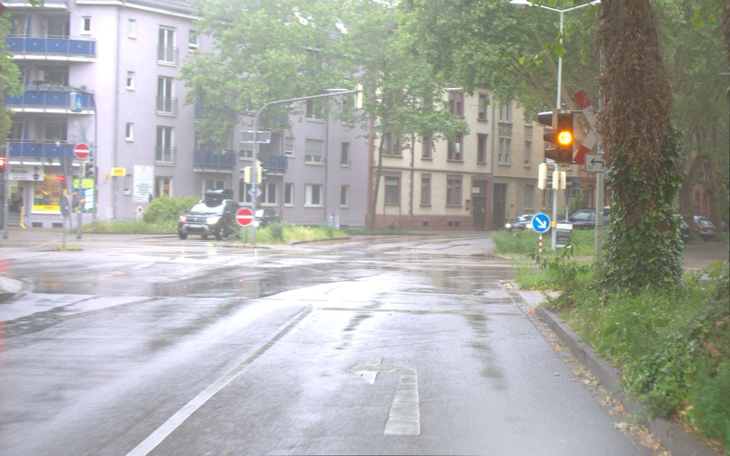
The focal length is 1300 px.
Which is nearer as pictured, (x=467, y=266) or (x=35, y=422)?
(x=35, y=422)

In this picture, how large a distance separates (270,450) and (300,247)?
121 ft

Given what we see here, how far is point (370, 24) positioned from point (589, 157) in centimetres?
5768

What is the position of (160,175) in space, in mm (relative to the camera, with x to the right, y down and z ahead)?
(-11068, -2607, 71322)

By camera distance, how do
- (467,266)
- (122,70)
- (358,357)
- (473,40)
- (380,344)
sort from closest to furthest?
1. (358,357)
2. (380,344)
3. (467,266)
4. (473,40)
5. (122,70)

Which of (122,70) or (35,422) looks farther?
(122,70)

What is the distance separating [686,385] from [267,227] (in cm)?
3941

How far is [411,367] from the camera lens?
1249 cm

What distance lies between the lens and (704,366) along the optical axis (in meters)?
9.06

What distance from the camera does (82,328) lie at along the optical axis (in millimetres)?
50332

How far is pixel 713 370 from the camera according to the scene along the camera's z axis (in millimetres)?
7702

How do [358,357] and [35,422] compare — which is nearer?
[35,422]

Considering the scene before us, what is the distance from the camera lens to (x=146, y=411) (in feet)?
32.0

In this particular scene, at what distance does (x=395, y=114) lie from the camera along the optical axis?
79.4m

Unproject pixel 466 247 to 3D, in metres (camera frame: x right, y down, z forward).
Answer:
(3.40, 0.77, 42.43)

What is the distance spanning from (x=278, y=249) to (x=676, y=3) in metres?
26.3

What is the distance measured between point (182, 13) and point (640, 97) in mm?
57268

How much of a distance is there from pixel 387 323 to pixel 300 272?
1138 inches

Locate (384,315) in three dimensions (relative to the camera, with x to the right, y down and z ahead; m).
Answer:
(0.32, 1.31, 18.52)

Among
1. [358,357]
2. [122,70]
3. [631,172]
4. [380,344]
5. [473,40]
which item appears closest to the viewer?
[358,357]

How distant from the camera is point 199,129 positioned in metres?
73.6

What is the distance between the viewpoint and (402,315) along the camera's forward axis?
18.2 meters

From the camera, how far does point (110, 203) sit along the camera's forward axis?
68969 millimetres
